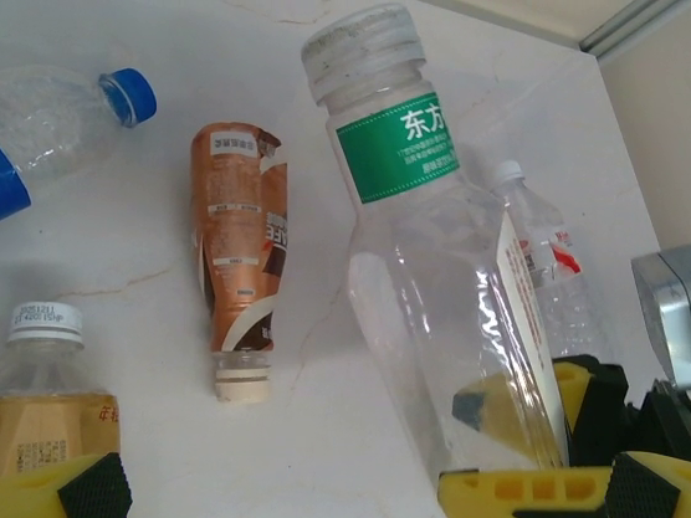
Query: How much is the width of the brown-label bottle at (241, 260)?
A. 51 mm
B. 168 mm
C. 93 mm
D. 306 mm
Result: A.
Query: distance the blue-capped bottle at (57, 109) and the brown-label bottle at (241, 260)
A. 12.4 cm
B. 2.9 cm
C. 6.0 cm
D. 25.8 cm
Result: A.
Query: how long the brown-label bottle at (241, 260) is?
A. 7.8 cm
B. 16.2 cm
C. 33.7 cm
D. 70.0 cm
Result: B.
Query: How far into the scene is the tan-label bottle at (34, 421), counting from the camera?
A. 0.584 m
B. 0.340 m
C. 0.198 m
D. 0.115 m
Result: C.
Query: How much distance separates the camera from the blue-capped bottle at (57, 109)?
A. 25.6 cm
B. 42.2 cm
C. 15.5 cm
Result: A.
